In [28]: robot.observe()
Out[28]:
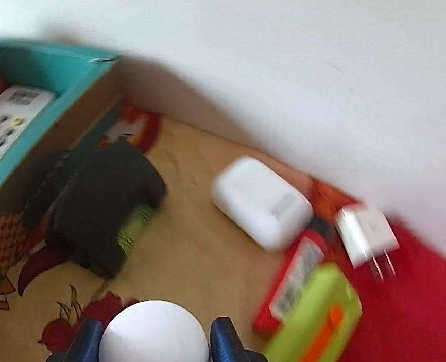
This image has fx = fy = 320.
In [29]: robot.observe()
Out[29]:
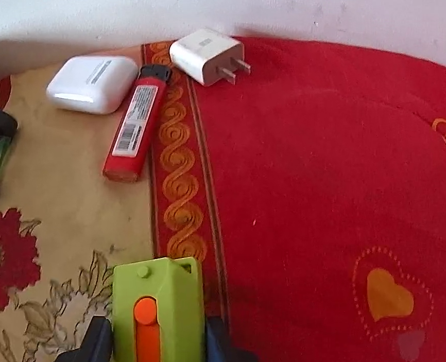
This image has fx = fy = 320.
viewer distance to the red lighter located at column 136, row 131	6.4 in
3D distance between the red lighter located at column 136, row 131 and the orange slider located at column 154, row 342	4.2 in
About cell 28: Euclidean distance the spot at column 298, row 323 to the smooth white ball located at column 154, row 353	3.1 in
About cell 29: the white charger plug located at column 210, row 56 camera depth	7.0 in
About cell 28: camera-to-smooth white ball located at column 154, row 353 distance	3.7 in
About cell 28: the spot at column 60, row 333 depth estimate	5.2 in
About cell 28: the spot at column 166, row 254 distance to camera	6.8 in
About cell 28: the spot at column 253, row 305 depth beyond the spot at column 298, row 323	1.0 in
